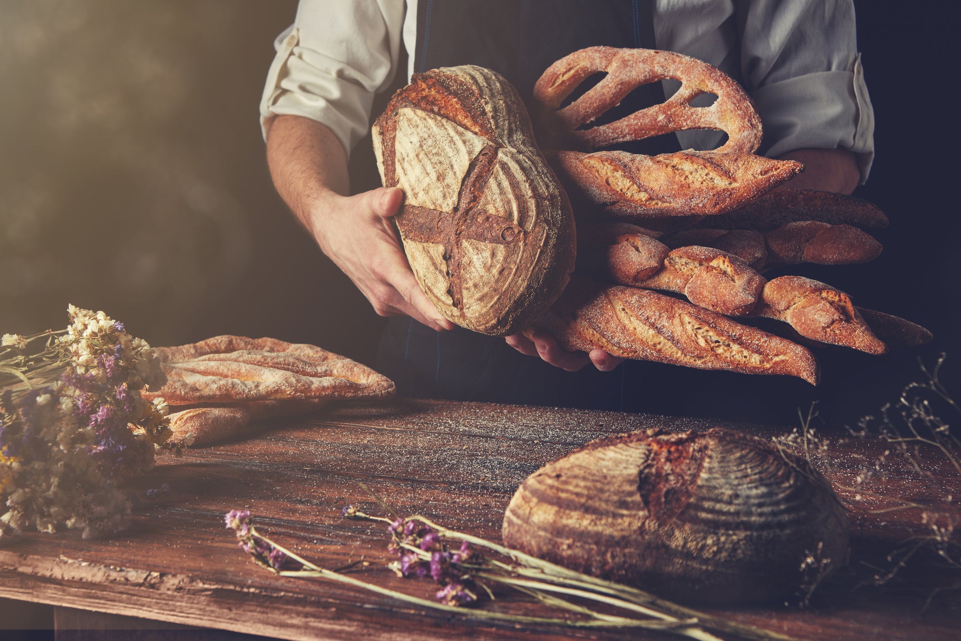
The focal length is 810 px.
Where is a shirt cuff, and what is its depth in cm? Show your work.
Position in the image: (313, 92)
Opposite edges: (273, 62), (366, 132)
Size in the image = √((366 − 273)² + (132 − 62)²) = 116 px
True size ≈ 12.0 cm
Depth = focal length × true size ÷ size in the image = 810 × 12.0 ÷ 116 = 83.8 cm
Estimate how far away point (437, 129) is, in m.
0.528
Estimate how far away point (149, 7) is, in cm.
94.0
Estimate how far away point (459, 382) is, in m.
0.843
